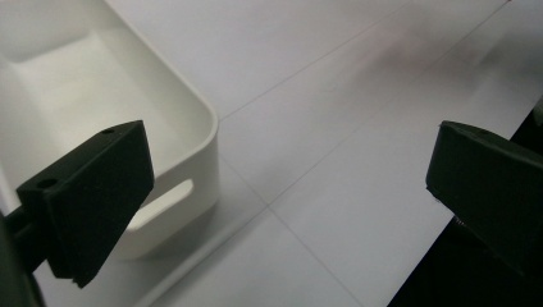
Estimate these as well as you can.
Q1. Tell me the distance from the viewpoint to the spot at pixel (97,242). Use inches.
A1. That's 2.6in.

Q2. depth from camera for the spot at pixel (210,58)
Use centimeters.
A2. It's roughly 30.7cm from the lens.

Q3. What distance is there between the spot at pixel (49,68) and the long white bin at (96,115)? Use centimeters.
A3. approx 8.8cm

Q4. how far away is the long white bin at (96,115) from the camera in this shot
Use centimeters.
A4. About 25.5cm from the camera.

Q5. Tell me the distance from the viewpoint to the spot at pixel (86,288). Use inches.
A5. I'd estimate 7.2in.

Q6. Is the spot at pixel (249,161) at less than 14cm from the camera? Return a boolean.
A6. false

